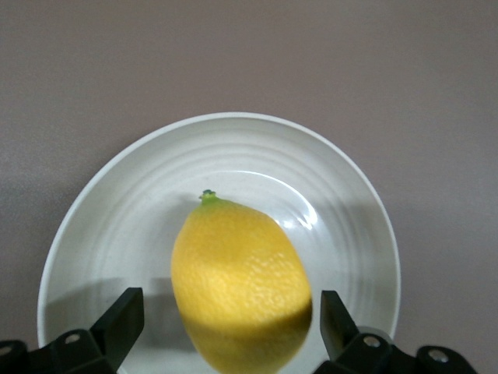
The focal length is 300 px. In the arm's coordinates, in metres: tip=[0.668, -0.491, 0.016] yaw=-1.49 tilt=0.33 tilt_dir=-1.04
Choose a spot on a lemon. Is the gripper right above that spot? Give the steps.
Lemon: at (241, 276)
Spot straight below the gripper: (232, 304)
Gap right in the picture ~ -0.006 m (as if seen from straight overhead; perspective puts the point's pixel right of the landing spot)
Gap up in the picture ~ 0.026 m
Picture right, in the arm's axes = (cos(yaw), sin(yaw)) = (cos(-1.49), sin(-1.49)) = (0.081, -0.997)
Picture up, in the arm's axes = (-sin(yaw), cos(yaw)) = (0.997, 0.081)
Move = gap right * picture right + gap up * picture up = -0.006 * (0.081, -0.997) + 0.026 * (0.997, 0.081) = (0.025, 0.008) m
Goal = tip + move = (0.668, -0.491) + (0.025, 0.008) = (0.693, -0.483) m
Distance to move = sqrt(0.025**2 + 0.008**2) = 0.026 m
Lined up (within 0.02 m)? 0.026 >= 0.02, so no
